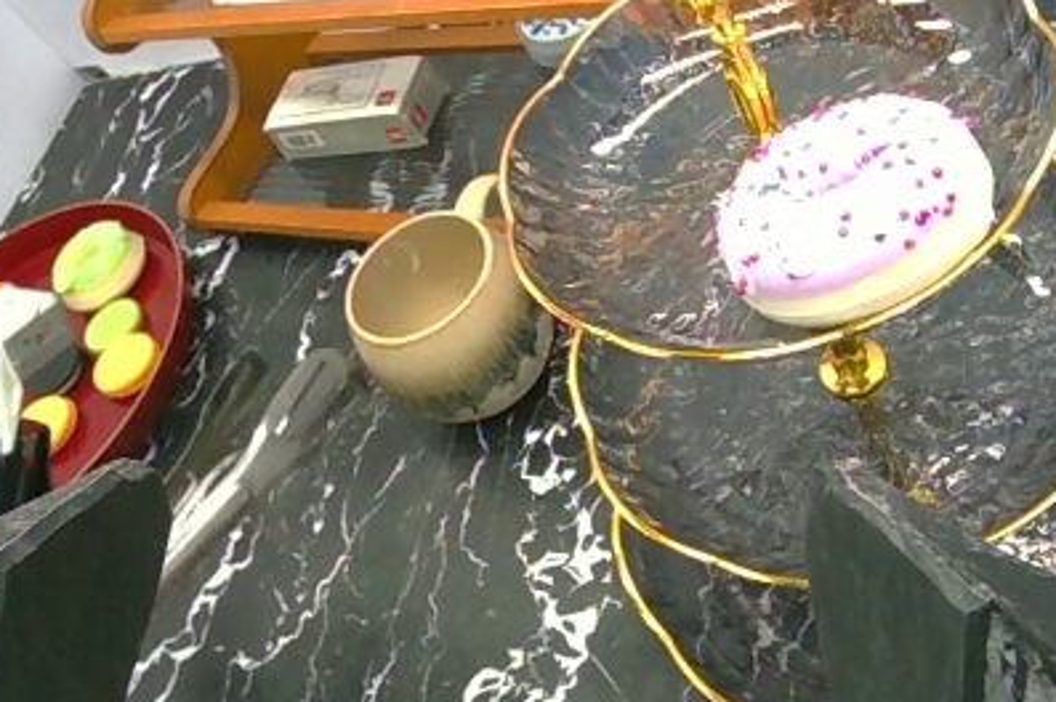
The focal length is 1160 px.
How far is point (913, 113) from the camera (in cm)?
27.9
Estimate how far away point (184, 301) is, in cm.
75.9
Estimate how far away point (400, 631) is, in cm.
57.3
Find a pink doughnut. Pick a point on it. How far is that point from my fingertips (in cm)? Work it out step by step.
Where the fingertips would meet: pixel (475, 490), depth: about 14.9 cm
Pink doughnut: pixel (860, 200), depth: about 26.9 cm
Forward = object depth - fingertip depth = 26.9 - 14.9 = 12.0 cm
Right of the fingertips: about 8.3 cm
Down from the fingertips: about -5.3 cm
Distance = sqrt(forward^2 + right^2 + down^2) = sqrt(12.0^2 + 8.3^2 + (-5.3)^2) = 15.5 cm
